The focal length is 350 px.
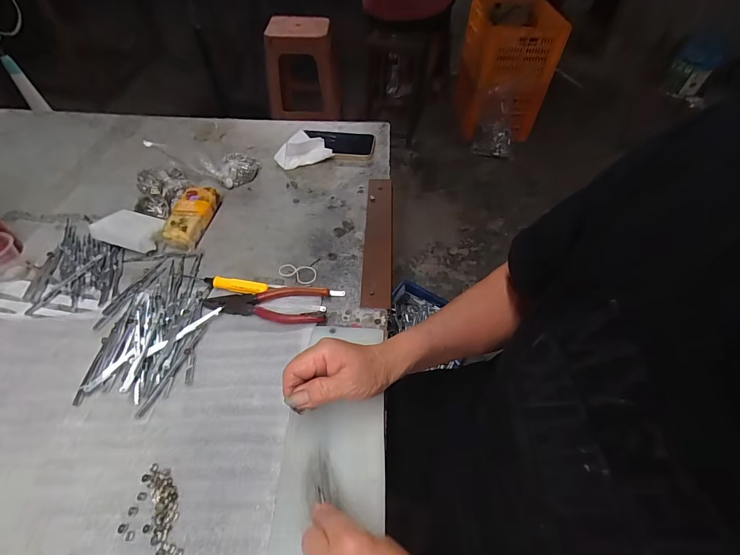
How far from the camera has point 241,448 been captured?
13.13 inches

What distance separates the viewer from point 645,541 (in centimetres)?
17.2

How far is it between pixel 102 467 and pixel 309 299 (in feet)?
0.824

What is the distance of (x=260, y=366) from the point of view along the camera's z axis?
382 mm

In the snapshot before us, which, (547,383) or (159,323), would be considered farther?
(159,323)

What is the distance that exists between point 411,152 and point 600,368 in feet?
5.454

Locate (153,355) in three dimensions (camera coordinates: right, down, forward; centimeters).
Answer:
(-23.2, 8.3, 38.0)

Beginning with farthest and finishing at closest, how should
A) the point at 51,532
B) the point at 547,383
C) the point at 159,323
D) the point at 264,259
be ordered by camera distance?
the point at 264,259 → the point at 159,323 → the point at 51,532 → the point at 547,383

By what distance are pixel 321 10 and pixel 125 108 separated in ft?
4.964

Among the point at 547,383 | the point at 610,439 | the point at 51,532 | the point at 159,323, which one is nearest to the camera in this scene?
the point at 610,439

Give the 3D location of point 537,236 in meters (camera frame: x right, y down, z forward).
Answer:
(0.179, -0.044, 0.376)

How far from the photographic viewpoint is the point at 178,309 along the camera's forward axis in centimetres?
42.2

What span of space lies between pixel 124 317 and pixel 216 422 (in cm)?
18.0

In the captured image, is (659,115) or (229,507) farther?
(659,115)

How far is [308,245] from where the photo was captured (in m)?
0.503

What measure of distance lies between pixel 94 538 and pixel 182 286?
0.263 meters

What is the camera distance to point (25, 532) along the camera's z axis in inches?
11.49

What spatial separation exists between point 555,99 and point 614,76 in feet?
0.876

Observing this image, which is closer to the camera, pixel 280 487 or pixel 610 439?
pixel 610 439

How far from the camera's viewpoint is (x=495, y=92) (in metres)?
1.375

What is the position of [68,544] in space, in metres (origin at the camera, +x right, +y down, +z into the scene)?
(-0.245, 0.217, 0.288)

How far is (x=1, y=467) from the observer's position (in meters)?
0.319

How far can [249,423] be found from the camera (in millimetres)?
348
